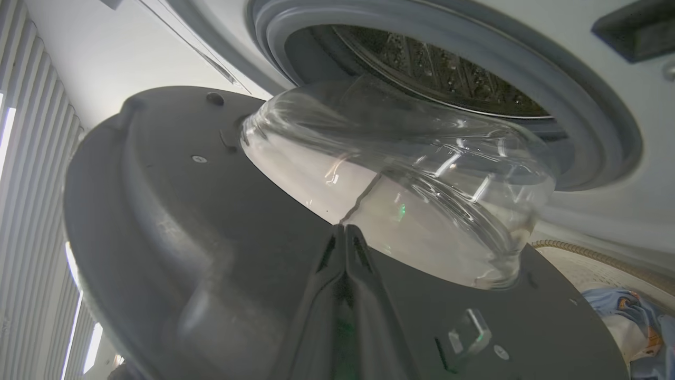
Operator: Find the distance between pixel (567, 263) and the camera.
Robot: 0.422 m
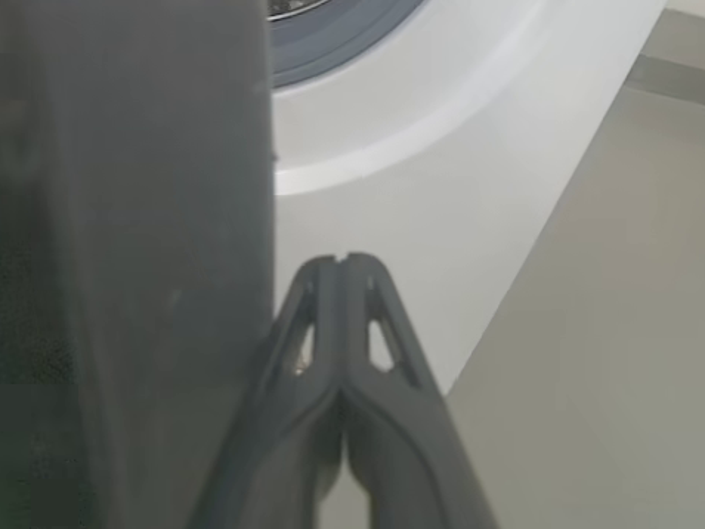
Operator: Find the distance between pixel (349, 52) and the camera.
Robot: 0.438 m
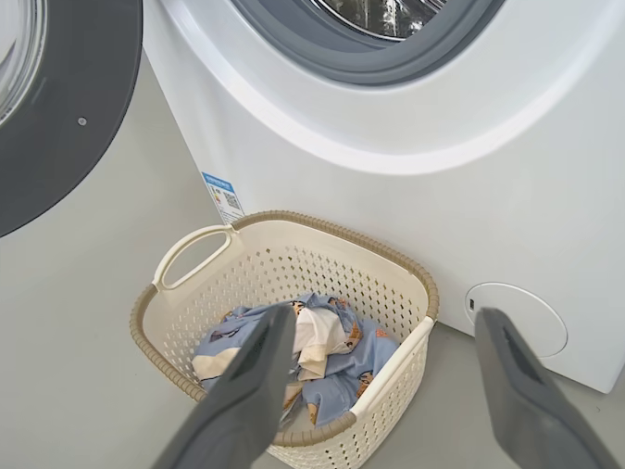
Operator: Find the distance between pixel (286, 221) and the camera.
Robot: 0.548 m
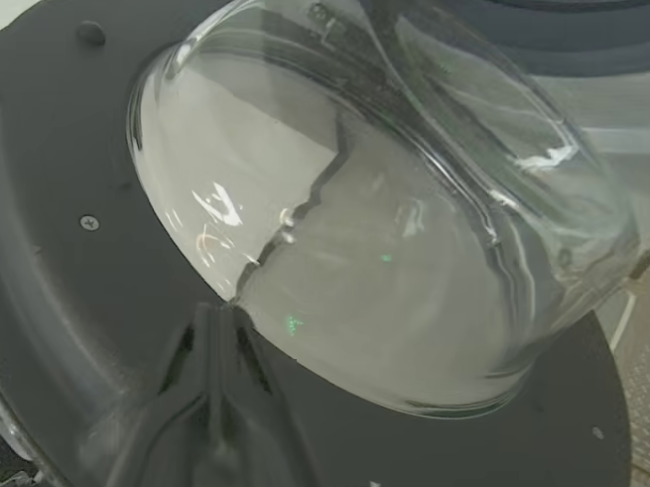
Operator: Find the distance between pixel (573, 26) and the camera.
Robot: 0.400 m
